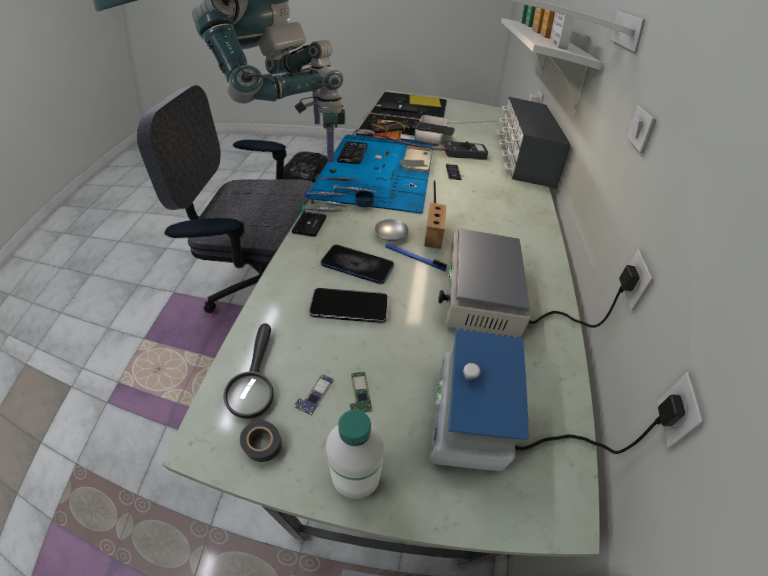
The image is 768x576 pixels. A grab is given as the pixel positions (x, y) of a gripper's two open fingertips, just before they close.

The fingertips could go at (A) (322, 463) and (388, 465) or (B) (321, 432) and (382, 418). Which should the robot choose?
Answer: B

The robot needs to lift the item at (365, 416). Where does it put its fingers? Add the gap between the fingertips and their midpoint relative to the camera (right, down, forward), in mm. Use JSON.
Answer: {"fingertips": [[322, 430], [385, 428]], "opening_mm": 69, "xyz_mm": [-33, 155, 410]}

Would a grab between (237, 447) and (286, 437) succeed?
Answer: Yes

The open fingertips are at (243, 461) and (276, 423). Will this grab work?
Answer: Yes

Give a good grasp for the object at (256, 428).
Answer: [[238, 454], [285, 430]]

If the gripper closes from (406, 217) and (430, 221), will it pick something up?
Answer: No

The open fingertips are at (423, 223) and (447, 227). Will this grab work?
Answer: Yes

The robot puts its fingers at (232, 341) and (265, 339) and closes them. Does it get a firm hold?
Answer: No

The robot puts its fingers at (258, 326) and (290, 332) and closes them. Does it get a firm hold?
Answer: No

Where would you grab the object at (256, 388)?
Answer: [[232, 373], [267, 369]]

